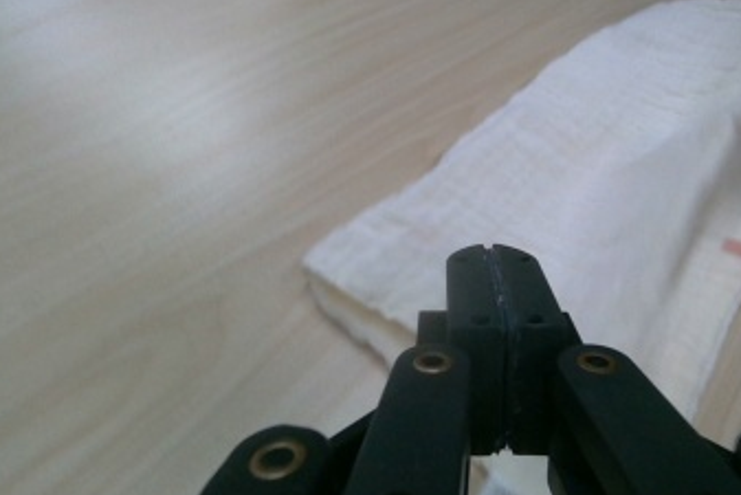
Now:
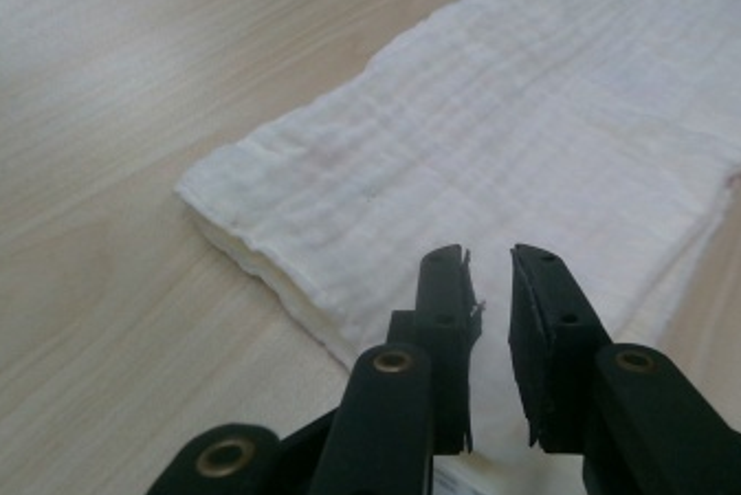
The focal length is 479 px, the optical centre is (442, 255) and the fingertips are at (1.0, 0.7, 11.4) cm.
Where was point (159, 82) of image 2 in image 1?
[267, 178]
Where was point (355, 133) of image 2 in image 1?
[444, 212]
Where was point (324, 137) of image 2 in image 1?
[421, 217]
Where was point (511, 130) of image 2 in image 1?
[562, 200]
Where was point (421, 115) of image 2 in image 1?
[492, 194]
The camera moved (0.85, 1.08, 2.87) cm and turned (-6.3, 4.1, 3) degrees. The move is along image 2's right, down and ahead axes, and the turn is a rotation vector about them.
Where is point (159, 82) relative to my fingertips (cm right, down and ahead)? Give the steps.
Same point in image 1: (267, 178)
Lens distortion: small
Corrected for the turn = (267, 178) rotated by (6.3, -4.1, -3) degrees = (217, 130)
Parallax in x = 217 − 159 = 58 px
Pixels from centre = 217 − 442 = -225 px
Depth = (focal length × move right − pixels from centre × move ahead) ÷ parallax = (479 × 0.85 − (-225) × 2.87) ÷ 58 = (407.15 − (-645.75)) ÷ 58 = 1052.9 ÷ 58 = 18.2 cm
Right of the camera = (x − centre x) × depth ÷ focal length = (159 − 442) × 18.2 ÷ 479 = -10.8 cm
Down from the camera = (y − centre y) × depth ÷ focal length = (82 − 255) × 18.2 ÷ 479 = -6.6 cm
Offset = (right, down, depth) − fingertips = (-10.8, -6.6, 18.2) − (1.0, 0.7, 11.4) = (-11.8, -7.3, 6.8) cm
Would the fingertips close on that exact spot? no
